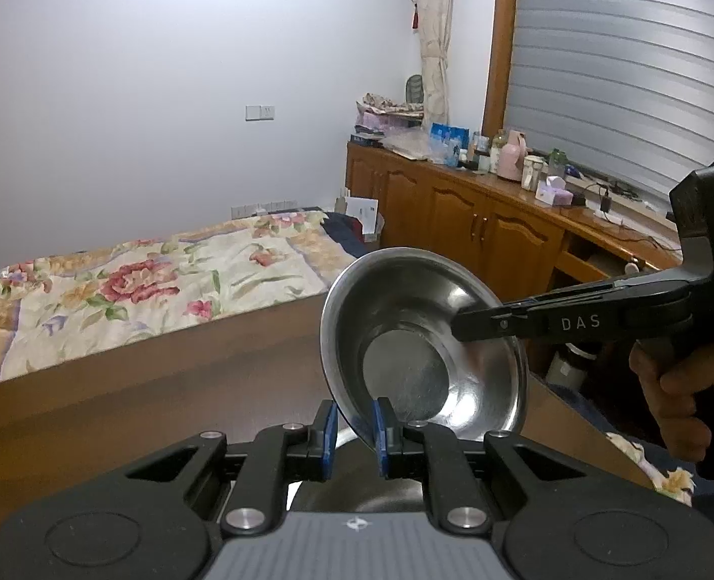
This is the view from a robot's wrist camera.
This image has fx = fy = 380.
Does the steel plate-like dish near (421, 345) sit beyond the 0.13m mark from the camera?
Yes

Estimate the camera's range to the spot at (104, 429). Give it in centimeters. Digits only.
26.9

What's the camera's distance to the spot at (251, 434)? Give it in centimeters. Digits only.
29.4

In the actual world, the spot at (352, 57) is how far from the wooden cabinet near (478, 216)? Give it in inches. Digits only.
54.1

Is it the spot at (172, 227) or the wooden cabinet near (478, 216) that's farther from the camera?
spot at (172, 227)

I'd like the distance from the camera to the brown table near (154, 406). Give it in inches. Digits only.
12.0

